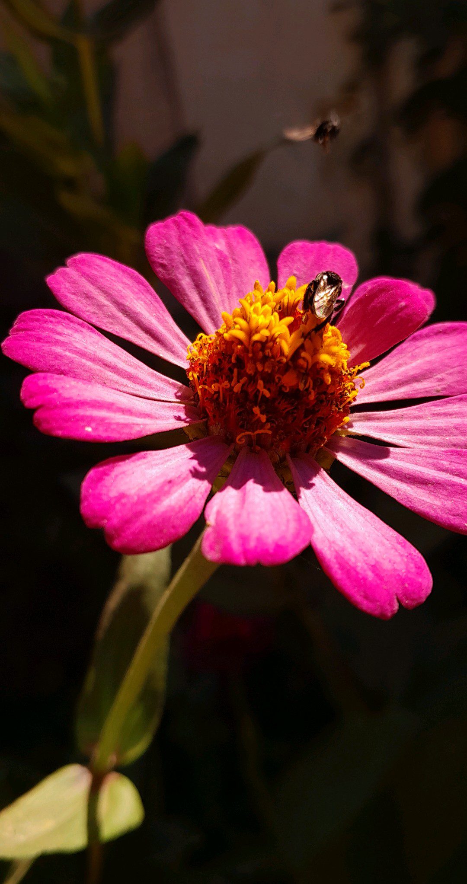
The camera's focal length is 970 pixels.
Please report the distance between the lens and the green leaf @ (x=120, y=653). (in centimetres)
14.7 centimeters
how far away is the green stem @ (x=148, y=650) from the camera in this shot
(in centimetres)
12.3 centimeters
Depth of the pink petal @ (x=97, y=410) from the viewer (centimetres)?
11.1 centimeters
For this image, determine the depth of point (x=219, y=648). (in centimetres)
17.8 centimeters
